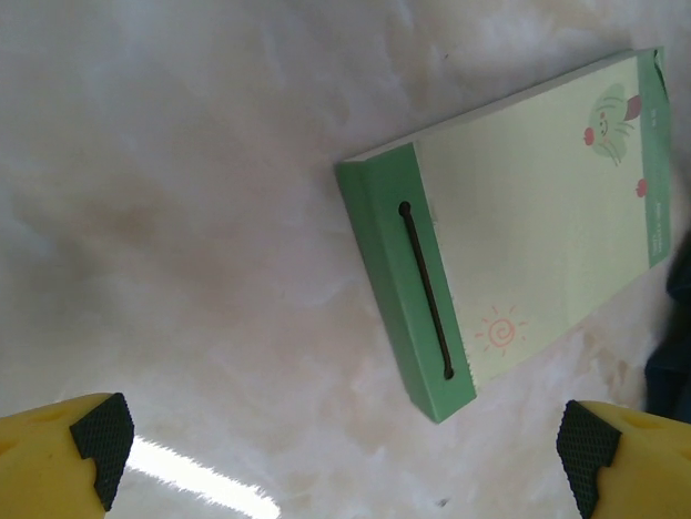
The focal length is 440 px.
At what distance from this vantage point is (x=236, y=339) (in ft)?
0.42

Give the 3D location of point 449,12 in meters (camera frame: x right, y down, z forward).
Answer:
(0.034, -0.081, 0.143)

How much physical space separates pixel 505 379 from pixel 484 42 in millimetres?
133

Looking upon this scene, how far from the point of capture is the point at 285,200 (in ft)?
0.42

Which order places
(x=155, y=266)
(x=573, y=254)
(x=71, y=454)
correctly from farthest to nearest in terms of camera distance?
(x=573, y=254) > (x=155, y=266) > (x=71, y=454)

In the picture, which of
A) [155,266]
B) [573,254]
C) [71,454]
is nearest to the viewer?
[71,454]

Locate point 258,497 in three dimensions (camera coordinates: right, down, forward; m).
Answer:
(-0.028, 0.078, 0.141)

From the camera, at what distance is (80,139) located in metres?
0.10

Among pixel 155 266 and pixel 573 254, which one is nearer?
pixel 155 266

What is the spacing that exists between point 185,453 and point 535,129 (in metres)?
0.15

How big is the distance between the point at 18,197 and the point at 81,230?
0.01m

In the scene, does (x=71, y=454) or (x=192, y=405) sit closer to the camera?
(x=71, y=454)

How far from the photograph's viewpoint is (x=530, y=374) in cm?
19.3

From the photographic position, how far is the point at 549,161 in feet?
0.51

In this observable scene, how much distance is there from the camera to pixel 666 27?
19.4cm

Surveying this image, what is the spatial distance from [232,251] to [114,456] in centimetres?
5.8

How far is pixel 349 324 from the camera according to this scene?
14.6 cm

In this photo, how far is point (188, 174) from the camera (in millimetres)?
116

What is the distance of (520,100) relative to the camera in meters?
0.15

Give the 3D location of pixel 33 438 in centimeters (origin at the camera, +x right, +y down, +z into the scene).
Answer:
(-5.0, 2.9, 6.9)

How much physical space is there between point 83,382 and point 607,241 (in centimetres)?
19.0

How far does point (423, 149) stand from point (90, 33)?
0.09 meters
